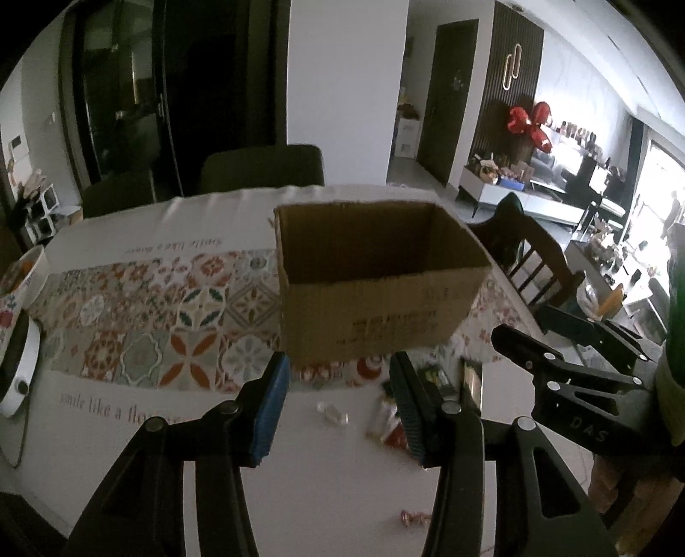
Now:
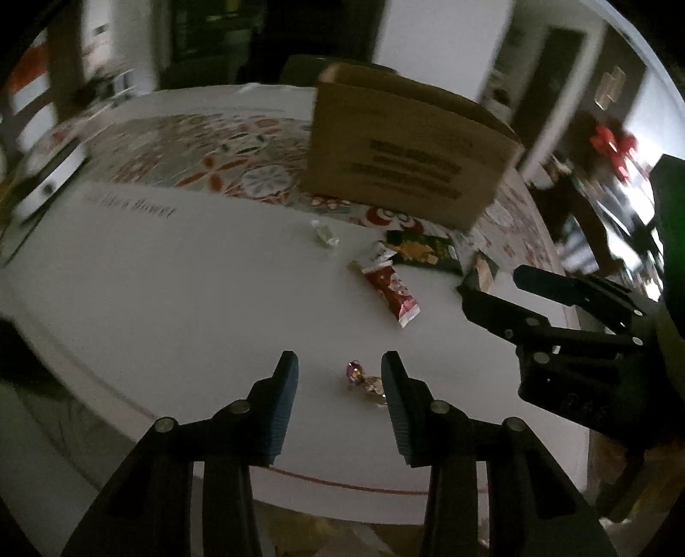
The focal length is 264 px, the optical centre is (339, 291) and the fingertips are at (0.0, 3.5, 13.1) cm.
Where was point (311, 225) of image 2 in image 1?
[317, 409]
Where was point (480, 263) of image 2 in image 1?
[467, 372]
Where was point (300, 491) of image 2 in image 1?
out of view
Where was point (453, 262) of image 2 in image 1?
[446, 388]
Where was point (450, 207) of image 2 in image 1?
[430, 334]
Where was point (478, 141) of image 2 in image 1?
[452, 286]
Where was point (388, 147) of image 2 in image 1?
[369, 321]
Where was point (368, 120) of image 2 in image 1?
[345, 311]
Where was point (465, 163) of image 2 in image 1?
[441, 305]
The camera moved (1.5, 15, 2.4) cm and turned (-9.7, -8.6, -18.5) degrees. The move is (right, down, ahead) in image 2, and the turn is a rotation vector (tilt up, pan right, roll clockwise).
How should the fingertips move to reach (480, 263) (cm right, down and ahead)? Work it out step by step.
In image 1: (467, 372)
Lens distortion: too large to triangulate
Estimated depth: about 28.2 cm
Right of the camera: about 16.9 cm
Down from the camera: about -3.4 cm
Offset = (right, down, depth) - fingertips = (16.9, -3.4, 28.2) - (0.0, 3.5, 13.1) = (16.9, -6.9, 15.1) cm
Between the fingers? no
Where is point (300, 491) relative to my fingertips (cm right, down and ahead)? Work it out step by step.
In image 1: out of view, so can't triangulate
Estimated depth: about 15.0 cm
Right of the camera: about -2.8 cm
Down from the camera: about 14.6 cm
Offset = (right, down, depth) - fingertips = (-2.8, 14.6, 15.0) - (0.0, 3.5, 13.1) = (-2.8, 11.1, 1.9) cm
Between the fingers? no
